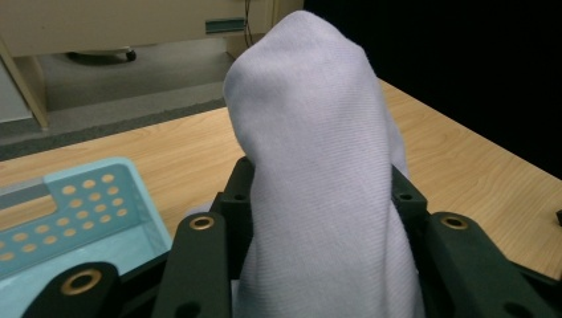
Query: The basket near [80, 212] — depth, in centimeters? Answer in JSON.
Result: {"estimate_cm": 26.0}
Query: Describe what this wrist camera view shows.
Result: A dark gripper is holding up a piece of pale lavender-grey fabric in the centre of the view, above a light wood-grain tabletop. A light blue plastic container with round holes in its side sits at the left. Behind the table are a grey floor and pale furniture, with a black area at the upper right.
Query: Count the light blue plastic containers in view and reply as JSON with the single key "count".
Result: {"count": 1}
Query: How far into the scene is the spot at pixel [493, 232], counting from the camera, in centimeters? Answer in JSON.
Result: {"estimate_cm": 35.0}
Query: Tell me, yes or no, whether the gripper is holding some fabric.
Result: Yes, the gripper is holding a piece of fabric.
